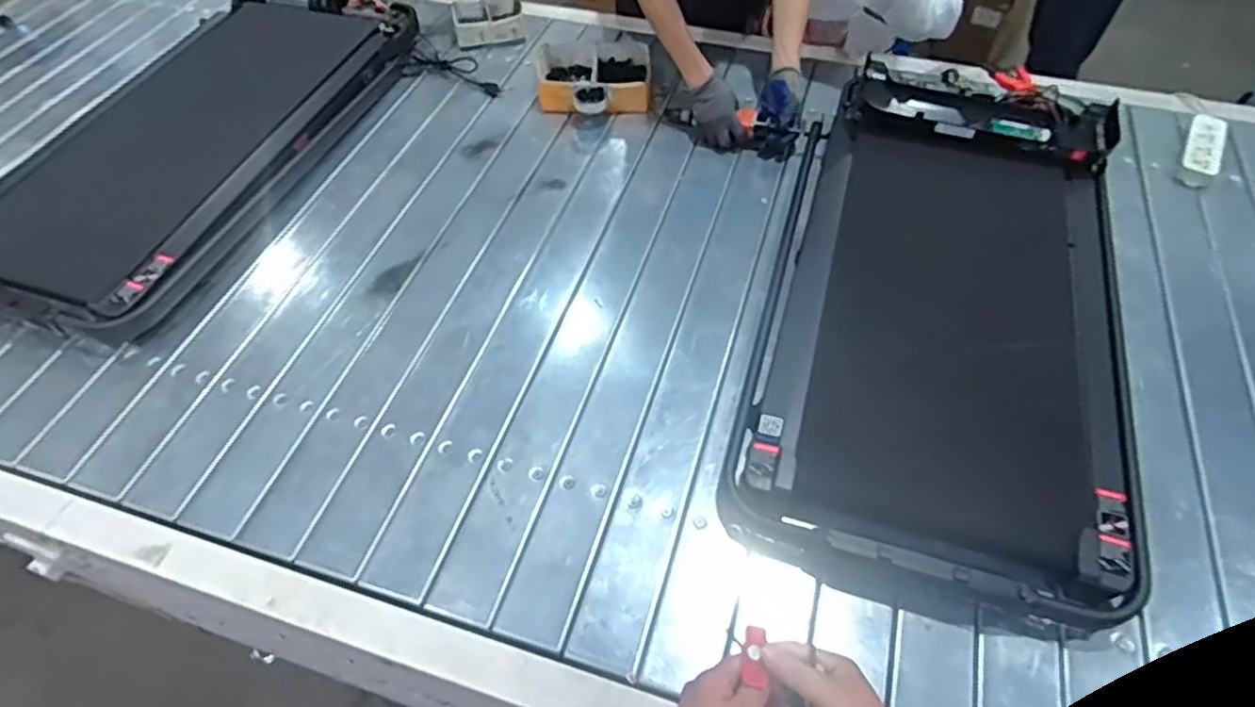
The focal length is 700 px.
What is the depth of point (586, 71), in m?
1.57
